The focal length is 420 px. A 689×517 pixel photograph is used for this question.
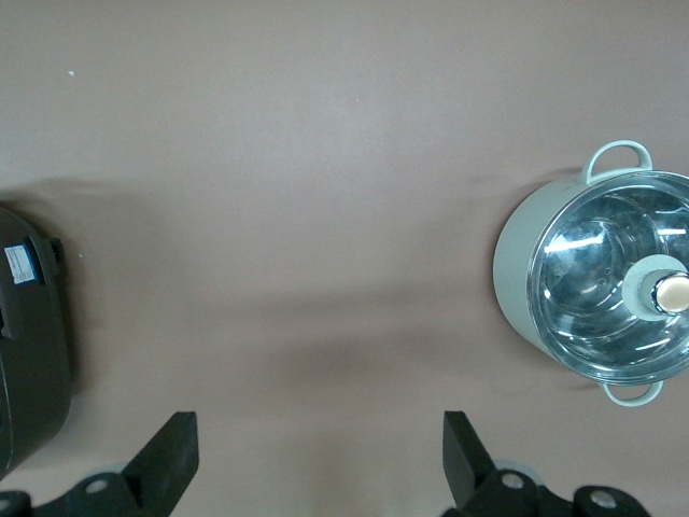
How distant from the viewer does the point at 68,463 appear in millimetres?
635

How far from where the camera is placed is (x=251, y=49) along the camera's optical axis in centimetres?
54.2

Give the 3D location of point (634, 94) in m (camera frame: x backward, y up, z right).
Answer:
(-0.547, 0.223, 0.379)

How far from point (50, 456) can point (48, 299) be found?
27.3 cm

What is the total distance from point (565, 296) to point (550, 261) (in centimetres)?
6.0

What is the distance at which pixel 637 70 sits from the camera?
0.54 m

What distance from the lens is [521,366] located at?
60.5cm

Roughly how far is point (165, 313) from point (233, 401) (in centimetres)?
16.2

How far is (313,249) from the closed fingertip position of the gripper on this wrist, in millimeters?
427

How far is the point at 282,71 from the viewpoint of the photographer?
546 mm

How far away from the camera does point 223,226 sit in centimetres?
57.8

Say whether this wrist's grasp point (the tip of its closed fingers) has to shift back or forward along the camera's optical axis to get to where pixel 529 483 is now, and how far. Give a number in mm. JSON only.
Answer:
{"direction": "back", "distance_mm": 63}

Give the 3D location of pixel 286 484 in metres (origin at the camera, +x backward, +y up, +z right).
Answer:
(-0.638, -0.340, -0.094)

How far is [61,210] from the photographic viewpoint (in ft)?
1.89

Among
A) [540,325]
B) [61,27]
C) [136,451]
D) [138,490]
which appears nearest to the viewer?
[138,490]

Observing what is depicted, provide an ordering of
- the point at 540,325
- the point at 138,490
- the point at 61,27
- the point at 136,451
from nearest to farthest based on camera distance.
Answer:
the point at 138,490 → the point at 540,325 → the point at 61,27 → the point at 136,451

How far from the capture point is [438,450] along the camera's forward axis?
0.63m

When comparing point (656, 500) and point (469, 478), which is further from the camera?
point (656, 500)

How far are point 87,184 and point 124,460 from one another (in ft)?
1.36

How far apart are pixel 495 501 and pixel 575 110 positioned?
1.927 ft

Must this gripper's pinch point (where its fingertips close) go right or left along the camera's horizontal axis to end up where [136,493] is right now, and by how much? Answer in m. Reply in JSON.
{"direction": "left", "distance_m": 0.046}

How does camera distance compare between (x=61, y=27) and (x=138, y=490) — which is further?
(x=61, y=27)

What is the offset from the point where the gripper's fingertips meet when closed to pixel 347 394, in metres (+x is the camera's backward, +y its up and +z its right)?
(-0.450, -0.131, 0.009)

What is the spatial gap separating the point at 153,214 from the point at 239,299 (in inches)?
6.58

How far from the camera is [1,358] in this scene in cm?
45.1

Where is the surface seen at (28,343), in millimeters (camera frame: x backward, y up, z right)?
(-497, -96, -384)
